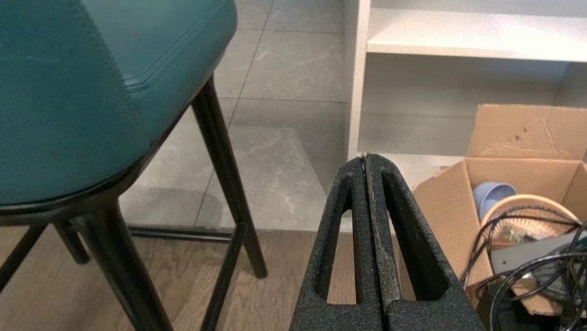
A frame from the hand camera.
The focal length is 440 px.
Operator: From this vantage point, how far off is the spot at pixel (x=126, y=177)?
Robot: 381 millimetres
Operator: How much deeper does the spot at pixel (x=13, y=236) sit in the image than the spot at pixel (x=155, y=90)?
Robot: 675 millimetres
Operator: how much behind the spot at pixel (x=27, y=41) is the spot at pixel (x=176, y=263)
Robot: 725 millimetres
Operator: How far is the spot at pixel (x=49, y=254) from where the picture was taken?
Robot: 1023 millimetres
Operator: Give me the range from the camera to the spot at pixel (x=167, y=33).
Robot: 445 millimetres
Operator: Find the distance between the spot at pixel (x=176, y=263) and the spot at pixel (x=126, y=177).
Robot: 652 millimetres
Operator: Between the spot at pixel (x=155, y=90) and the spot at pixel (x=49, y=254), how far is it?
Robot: 809 millimetres
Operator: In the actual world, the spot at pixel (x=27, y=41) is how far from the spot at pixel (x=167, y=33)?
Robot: 193 millimetres
